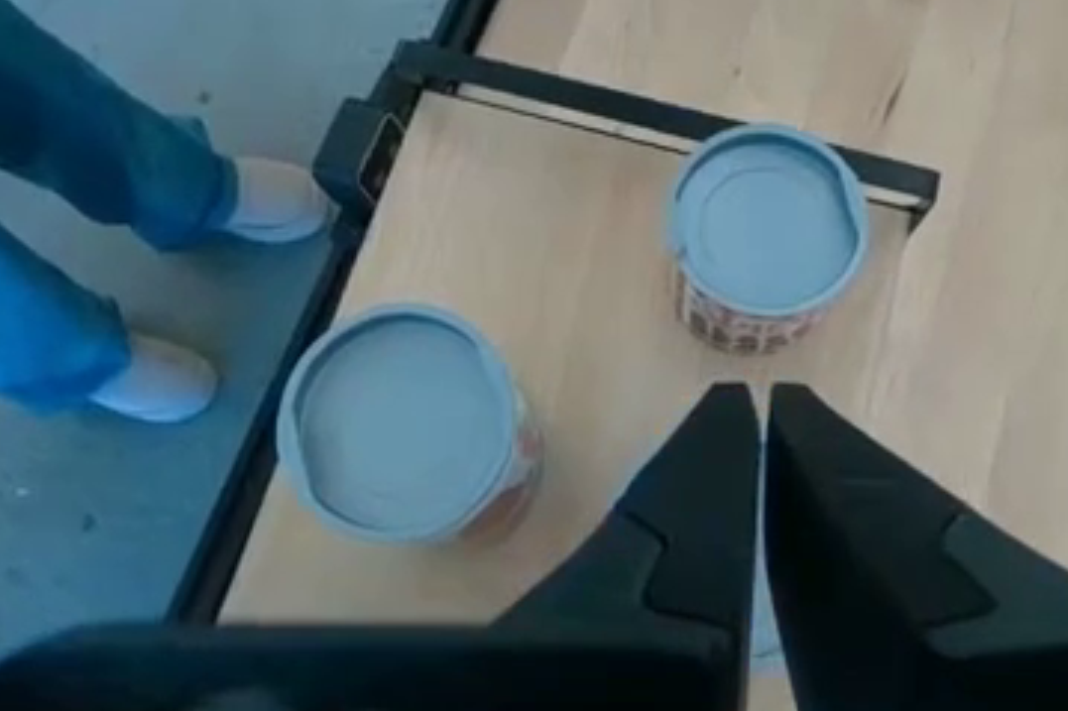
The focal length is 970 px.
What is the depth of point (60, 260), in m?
1.352
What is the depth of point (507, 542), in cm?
33.2
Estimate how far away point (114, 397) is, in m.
1.215
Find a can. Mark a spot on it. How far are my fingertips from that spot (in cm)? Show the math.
Where the fingertips would meet: pixel (742, 447), depth ~ 10.9 cm
Can: pixel (406, 423), depth ~ 27.1 cm
Forward = object depth - fingertip depth = 27.1 - 10.9 = 16.2 cm
Right of the fingertips ~ -7.9 cm
Down from the fingertips ~ 2.1 cm
Distance = sqrt(forward**2 + right**2 + down**2) = sqrt(16.2**2 + (-7.9)**2 + 2.1**2) = 18.1 cm
